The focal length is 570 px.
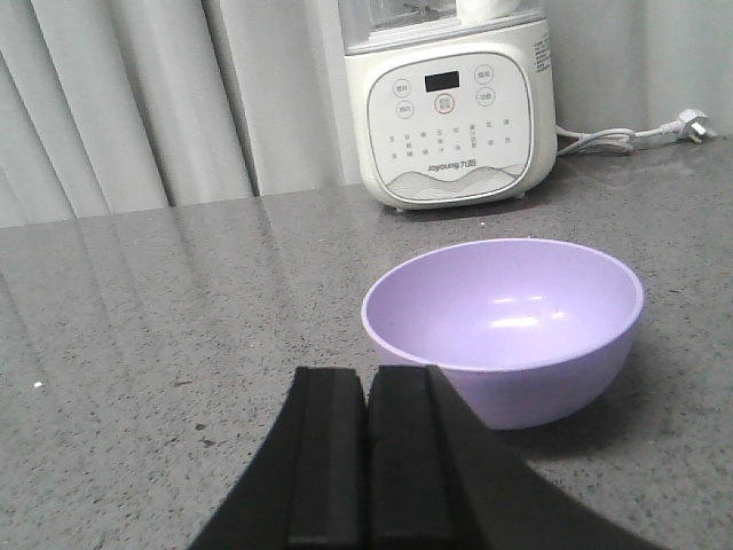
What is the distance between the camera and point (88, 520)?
271 mm

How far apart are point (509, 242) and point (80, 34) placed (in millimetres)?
664

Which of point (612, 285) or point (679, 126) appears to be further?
point (679, 126)

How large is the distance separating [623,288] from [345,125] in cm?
51.2

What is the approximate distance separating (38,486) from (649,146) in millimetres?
652

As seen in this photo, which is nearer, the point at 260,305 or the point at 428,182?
the point at 260,305

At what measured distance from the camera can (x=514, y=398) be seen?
0.234 m

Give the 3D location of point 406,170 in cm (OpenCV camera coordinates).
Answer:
(3.8, -8.2, 53.9)

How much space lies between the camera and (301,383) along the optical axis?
10.3 centimetres

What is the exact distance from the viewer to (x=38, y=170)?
2.724 feet

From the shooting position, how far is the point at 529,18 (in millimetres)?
503

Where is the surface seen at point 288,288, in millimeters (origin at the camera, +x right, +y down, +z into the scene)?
(-66, 27, 479)

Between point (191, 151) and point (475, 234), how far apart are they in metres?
0.457

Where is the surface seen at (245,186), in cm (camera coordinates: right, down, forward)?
(-16.6, -9.7, 78.6)

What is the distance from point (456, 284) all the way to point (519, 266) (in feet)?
0.123

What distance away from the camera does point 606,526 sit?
66mm

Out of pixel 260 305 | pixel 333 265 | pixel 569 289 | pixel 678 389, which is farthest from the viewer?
pixel 333 265

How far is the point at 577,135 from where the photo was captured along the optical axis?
0.665 meters

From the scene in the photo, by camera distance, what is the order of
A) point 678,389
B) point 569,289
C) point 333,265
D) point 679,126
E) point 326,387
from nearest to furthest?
point 326,387 < point 678,389 < point 569,289 < point 333,265 < point 679,126

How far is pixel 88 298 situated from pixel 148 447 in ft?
0.914

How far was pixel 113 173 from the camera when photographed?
0.810 metres

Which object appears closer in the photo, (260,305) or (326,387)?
(326,387)

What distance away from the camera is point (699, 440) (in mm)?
247
